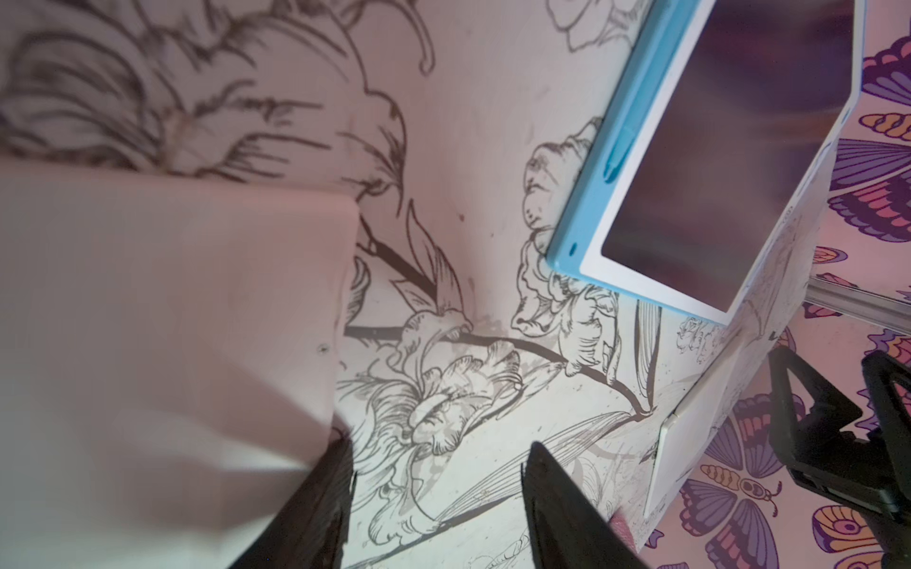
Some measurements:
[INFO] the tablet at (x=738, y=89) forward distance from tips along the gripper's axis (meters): 0.085
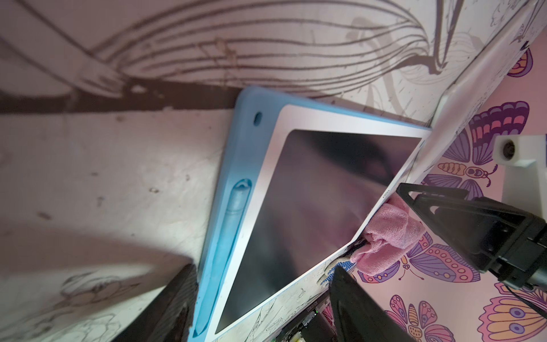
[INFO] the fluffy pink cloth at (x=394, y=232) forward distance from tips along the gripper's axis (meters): 0.167
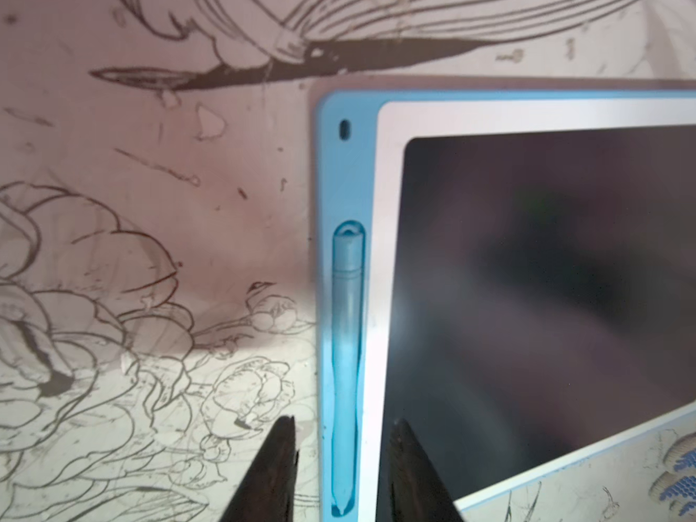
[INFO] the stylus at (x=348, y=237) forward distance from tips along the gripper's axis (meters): 0.029
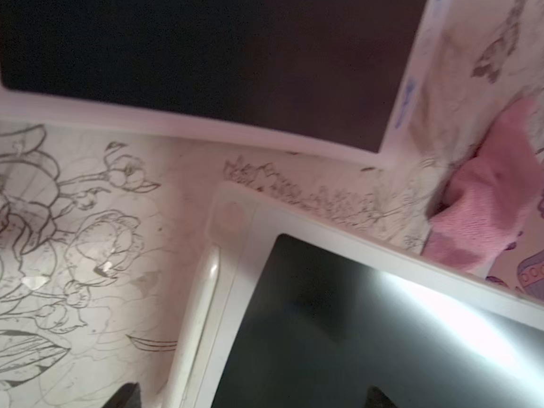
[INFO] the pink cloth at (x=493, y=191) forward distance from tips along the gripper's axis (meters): 0.212
